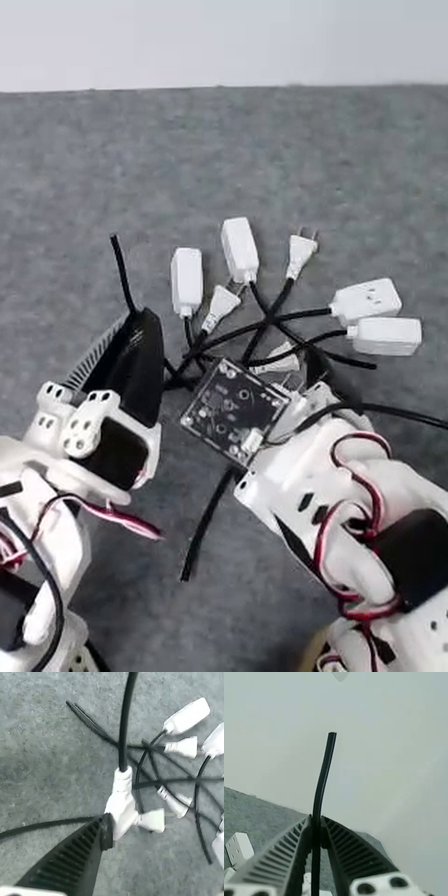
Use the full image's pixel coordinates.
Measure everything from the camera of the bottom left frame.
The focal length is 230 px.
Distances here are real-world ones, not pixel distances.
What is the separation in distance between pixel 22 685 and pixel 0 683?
20 millimetres

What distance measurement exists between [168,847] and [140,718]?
15.1 cm

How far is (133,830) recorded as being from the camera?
0.238 metres

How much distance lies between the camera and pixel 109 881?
222mm

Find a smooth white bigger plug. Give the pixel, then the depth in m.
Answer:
(122, 799), 0.136 m

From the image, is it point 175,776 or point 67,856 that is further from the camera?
point 175,776

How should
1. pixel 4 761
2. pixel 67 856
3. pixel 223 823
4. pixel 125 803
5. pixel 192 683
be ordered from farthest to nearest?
pixel 192 683
pixel 223 823
pixel 4 761
pixel 125 803
pixel 67 856

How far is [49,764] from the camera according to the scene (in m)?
0.231

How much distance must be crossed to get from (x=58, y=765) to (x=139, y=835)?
11.0 centimetres

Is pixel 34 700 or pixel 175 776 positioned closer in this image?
pixel 34 700

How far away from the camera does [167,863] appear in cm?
24.1

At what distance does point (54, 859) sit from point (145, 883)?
16.6 cm

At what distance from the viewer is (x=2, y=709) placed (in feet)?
0.755

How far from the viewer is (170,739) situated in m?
0.274

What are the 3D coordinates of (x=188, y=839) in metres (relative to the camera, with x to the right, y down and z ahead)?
(0.086, 0.062, 0.253)

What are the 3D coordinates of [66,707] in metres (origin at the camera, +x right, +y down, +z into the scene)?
(-0.047, -0.080, 0.247)

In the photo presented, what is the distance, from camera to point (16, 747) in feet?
0.742

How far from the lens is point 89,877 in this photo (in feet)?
0.309
